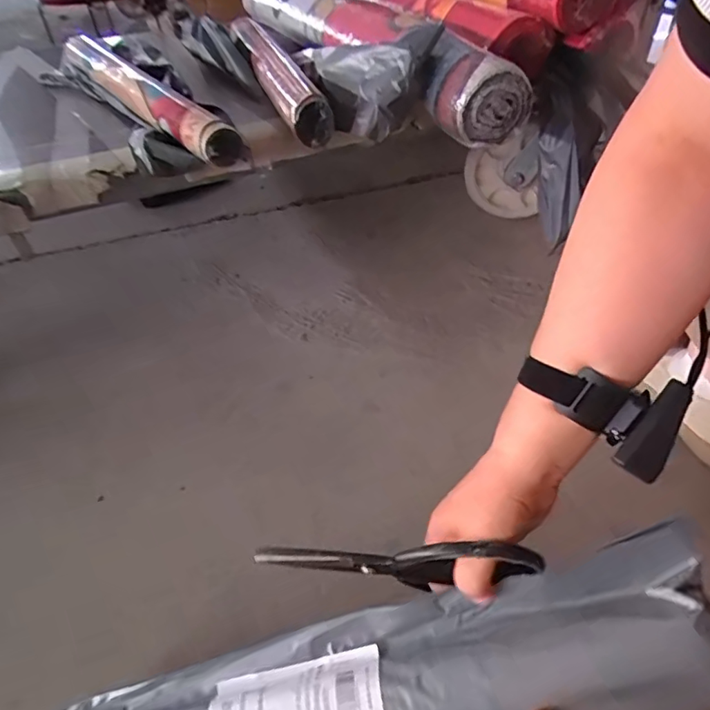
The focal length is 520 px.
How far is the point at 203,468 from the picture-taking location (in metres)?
0.650

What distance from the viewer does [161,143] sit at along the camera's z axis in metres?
0.603

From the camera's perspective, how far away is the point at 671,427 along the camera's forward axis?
34.7 cm

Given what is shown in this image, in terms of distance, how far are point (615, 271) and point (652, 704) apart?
27.7 centimetres

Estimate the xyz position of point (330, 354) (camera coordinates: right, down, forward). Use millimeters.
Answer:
(-37, -1, 778)

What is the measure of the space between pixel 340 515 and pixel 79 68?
0.851 metres

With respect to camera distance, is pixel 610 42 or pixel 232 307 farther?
pixel 232 307

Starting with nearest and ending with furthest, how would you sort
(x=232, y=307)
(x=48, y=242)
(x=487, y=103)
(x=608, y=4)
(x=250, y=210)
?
(x=487, y=103) < (x=608, y=4) < (x=232, y=307) < (x=48, y=242) < (x=250, y=210)

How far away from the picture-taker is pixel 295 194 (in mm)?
1135

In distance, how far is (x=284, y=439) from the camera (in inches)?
26.81

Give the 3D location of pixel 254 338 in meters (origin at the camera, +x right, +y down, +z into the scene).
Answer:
(-0.157, -0.025, 0.807)

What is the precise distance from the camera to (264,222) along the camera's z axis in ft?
3.567

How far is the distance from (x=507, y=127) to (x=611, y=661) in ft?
1.770

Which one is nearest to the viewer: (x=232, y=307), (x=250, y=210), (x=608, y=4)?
(x=608, y=4)

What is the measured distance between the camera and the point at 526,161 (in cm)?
90.8

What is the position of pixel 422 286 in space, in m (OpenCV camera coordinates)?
(0.117, -0.119, 0.898)

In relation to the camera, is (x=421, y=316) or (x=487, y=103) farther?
(x=421, y=316)

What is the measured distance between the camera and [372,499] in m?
0.596

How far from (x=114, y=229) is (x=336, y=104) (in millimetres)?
608

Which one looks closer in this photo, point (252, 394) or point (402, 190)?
point (252, 394)

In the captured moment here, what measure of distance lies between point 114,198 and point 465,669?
613 millimetres

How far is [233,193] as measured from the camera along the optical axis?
1.094m

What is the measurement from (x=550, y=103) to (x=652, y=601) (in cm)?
66.2
